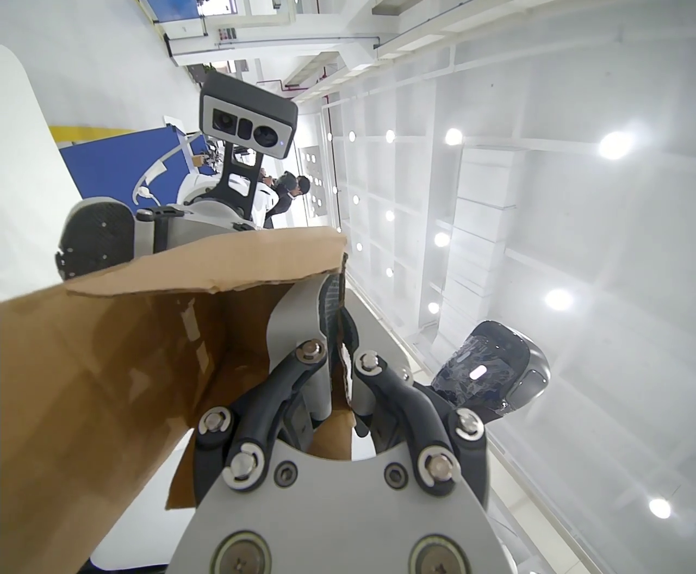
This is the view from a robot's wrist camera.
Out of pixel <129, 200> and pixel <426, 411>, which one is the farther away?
Pixel <129, 200>.
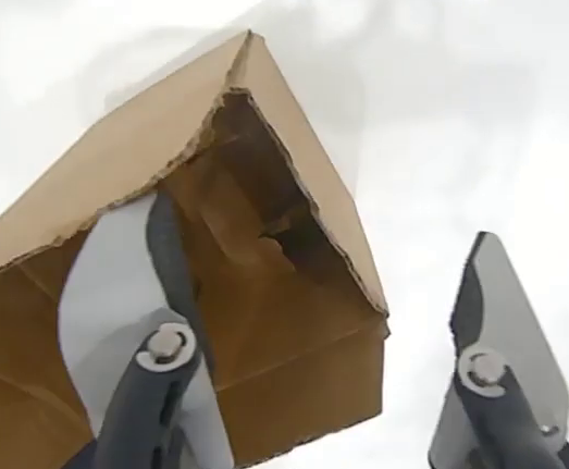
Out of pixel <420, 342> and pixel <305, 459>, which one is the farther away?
Pixel <305, 459>.
